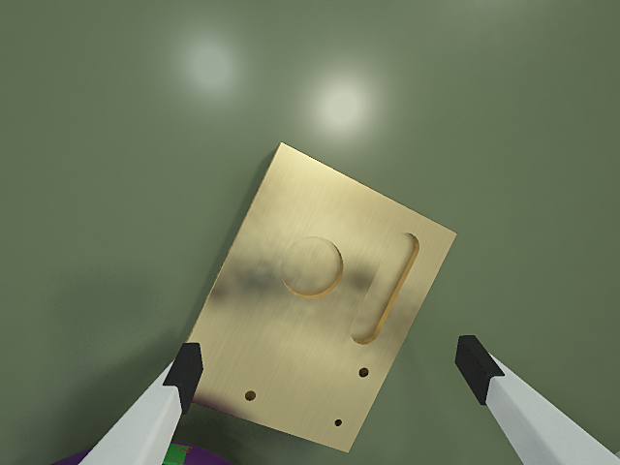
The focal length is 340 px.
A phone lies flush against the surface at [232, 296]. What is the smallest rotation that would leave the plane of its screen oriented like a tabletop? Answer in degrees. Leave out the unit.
0
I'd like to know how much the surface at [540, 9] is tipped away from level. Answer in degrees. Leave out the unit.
0
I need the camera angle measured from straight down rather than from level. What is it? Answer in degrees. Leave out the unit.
12
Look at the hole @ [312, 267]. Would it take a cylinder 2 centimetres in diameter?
yes
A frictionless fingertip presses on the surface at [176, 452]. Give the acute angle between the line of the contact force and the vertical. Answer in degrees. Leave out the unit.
77
